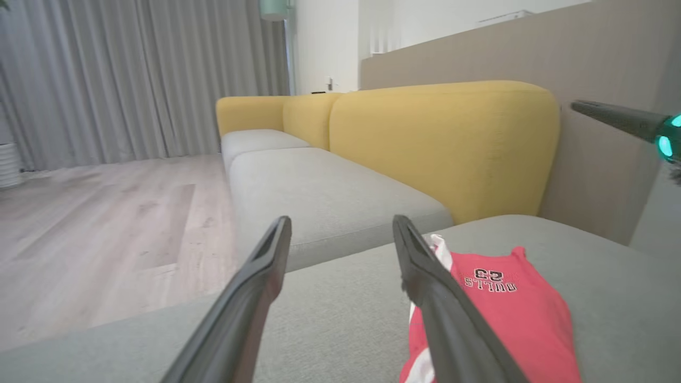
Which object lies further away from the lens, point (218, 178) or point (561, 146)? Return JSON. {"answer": "point (218, 178)"}
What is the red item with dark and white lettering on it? It is a red piece of clothing with white trim.
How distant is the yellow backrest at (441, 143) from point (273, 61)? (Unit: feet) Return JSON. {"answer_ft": 10.2}
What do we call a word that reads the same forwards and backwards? A word that reads the same in both directions is called a palindrome.
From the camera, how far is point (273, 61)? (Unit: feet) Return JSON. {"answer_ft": 10.6}
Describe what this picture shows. A gripper reaches over a grey seat with a red garment on it, in a room with a yellow-backed sofa, a pale wooden floor and grey curtains.
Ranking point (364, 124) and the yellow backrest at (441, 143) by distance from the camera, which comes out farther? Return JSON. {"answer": "point (364, 124)"}
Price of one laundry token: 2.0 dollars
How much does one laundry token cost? One laundry token costs 2.0 dollars.
